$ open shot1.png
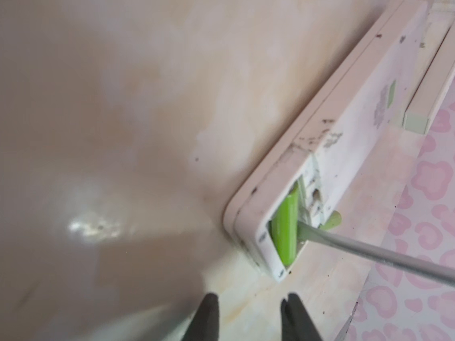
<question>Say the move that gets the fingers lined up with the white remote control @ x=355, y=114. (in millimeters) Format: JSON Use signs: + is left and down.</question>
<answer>{"left_mm": -44, "down_mm": -53}</answer>
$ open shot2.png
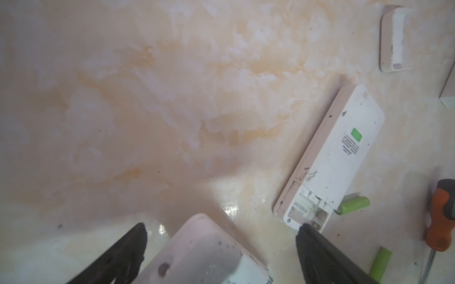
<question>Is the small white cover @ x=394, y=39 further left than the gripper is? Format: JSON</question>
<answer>{"answer": false}</answer>
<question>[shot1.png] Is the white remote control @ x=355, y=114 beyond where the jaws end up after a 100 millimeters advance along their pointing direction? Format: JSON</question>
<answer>{"answer": false}</answer>
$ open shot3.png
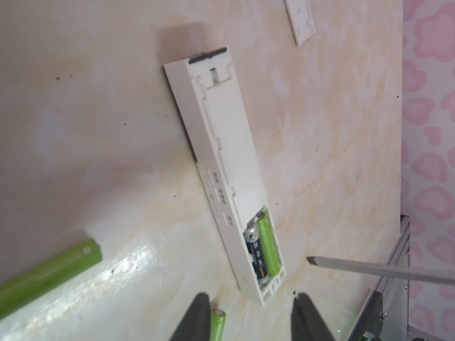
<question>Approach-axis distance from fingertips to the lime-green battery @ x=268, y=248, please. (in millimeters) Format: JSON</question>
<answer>{"answer_mm": 70}</answer>
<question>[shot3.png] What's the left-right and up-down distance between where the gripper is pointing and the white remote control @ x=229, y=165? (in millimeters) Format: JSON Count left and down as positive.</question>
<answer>{"left_mm": 9, "down_mm": -19}</answer>
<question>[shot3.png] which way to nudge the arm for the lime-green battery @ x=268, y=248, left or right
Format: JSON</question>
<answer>{"answer": "right"}</answer>
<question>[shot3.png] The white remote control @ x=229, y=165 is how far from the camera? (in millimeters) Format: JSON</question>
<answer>{"answer_mm": 144}</answer>
